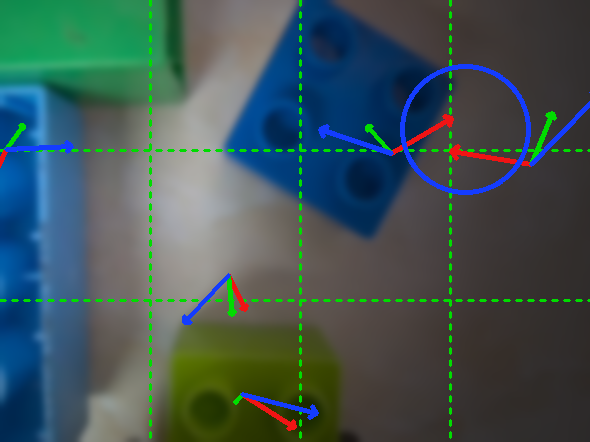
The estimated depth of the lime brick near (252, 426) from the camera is 3 inches.
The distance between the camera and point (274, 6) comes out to 4 inches.
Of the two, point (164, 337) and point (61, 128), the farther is point (164, 337).
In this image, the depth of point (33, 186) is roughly 3 inches.
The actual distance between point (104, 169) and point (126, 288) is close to 1 inch.
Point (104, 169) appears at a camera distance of 4 inches.
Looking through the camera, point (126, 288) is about 4 inches away.
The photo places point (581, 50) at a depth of 4 inches.
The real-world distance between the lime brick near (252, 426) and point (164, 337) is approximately 1 inch.
